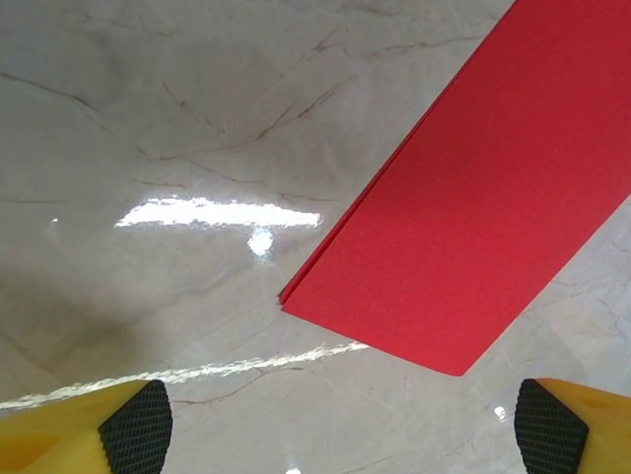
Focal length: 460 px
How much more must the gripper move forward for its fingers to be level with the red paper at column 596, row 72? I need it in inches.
2.2 in
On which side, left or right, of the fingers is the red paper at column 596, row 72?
Right
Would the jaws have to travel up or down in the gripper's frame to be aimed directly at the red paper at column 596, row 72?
Up
